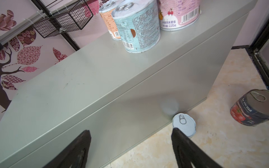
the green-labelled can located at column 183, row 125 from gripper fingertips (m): 0.318
